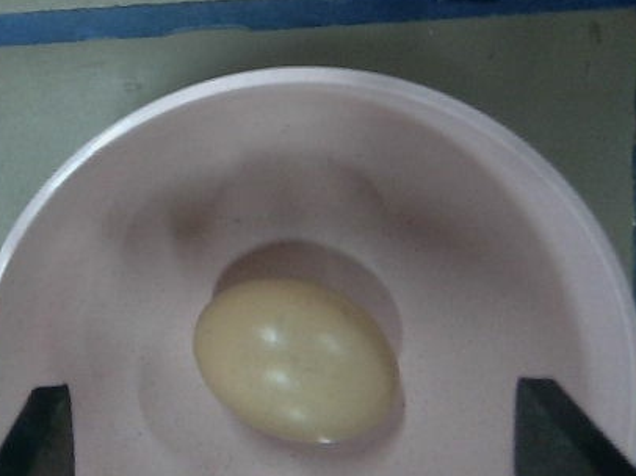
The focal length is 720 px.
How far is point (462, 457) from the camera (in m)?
0.20
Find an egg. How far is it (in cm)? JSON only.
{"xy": [301, 365], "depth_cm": 19.5}
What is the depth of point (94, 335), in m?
0.21
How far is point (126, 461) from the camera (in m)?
0.21
